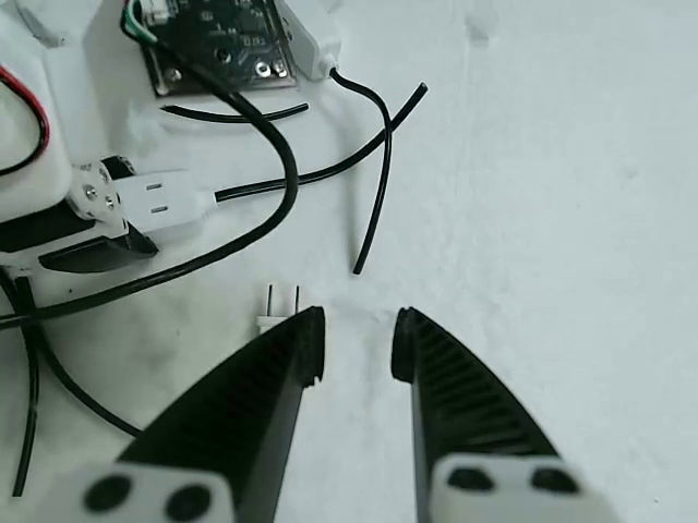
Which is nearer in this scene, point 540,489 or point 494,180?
point 540,489

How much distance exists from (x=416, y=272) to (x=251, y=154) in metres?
0.11

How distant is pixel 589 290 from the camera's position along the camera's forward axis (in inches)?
10.52

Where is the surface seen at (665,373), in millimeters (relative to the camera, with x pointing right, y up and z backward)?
(159, -58, -256)

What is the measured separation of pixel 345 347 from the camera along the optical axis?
236mm

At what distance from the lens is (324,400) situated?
22.6cm

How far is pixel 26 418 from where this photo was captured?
0.21m

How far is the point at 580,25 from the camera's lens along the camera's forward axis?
341 millimetres

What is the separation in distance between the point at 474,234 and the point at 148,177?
0.17 metres

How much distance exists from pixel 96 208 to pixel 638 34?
0.37 meters

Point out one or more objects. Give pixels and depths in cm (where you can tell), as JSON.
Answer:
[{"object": "circuit board", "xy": [213, 43], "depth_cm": 27.6}, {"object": "plug", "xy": [268, 323]}]

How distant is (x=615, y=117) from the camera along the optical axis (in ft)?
1.03

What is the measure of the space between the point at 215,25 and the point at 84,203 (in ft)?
0.58

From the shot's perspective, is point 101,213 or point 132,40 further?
point 132,40

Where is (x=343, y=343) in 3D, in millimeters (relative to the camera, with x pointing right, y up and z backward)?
(-8, -40, -237)

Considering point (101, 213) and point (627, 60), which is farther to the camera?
point (627, 60)

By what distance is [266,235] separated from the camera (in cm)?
25.0

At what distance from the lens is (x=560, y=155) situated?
0.975ft
